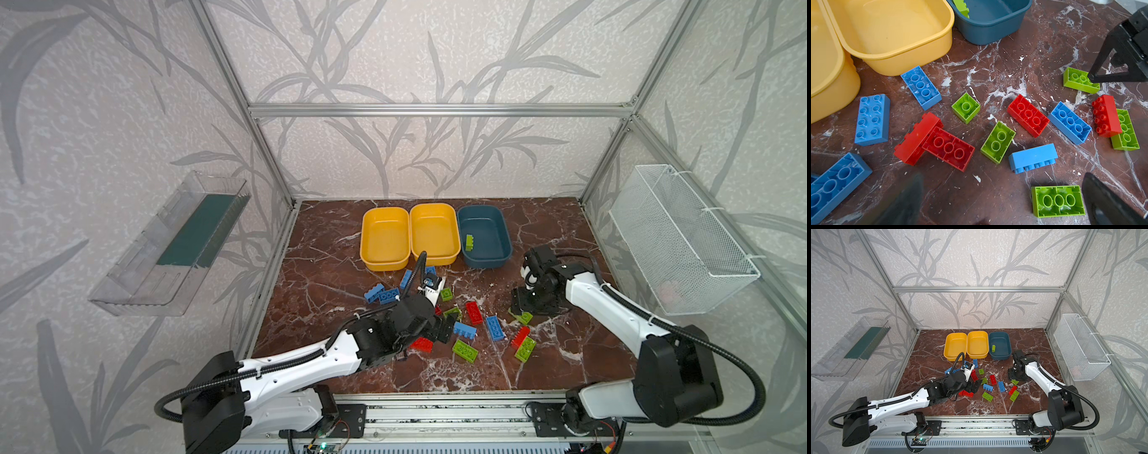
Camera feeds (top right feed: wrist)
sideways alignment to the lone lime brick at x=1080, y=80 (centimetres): right: 15.5
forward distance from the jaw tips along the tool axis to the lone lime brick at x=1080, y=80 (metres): 0.225
